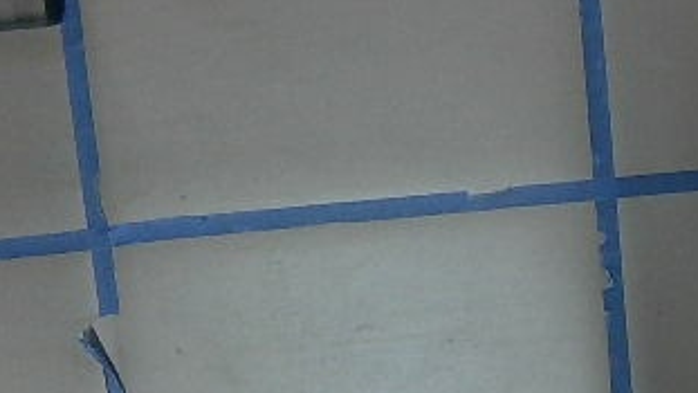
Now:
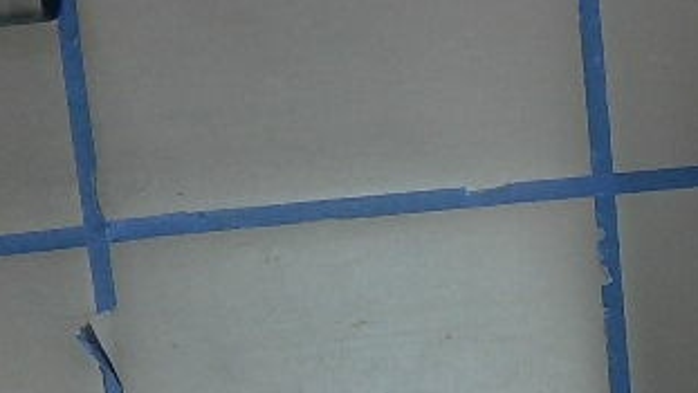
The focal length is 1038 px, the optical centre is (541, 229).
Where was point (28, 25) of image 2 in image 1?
[31, 30]
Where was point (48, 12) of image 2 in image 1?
[51, 16]
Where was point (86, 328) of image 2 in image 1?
[89, 332]
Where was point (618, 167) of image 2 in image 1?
[619, 171]
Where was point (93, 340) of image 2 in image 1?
[96, 343]
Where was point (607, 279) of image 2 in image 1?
[608, 283]
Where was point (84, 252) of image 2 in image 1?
[87, 256]
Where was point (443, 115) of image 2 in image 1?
[445, 119]
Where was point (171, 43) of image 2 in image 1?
[174, 48]
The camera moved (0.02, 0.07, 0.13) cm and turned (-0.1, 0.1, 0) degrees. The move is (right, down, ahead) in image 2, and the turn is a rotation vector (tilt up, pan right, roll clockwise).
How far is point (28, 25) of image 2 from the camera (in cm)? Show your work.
In image 1: (31, 30)
Lens distortion: small
With the camera's turn undone = (31, 30) rotated by (0.1, -0.1, 0) degrees = (29, 28)
Parallax in y = 28 - 25 = 3 px, too small to triangulate
Depth ≈ 48.6 cm
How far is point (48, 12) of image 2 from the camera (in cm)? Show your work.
In image 1: (51, 16)
Lens distortion: small
With the camera's turn undone = (51, 16) rotated by (0.1, -0.1, 0) degrees = (49, 14)
Parallax in y = 14 - 12 = 2 px, too small to triangulate
Depth ≈ 48.1 cm
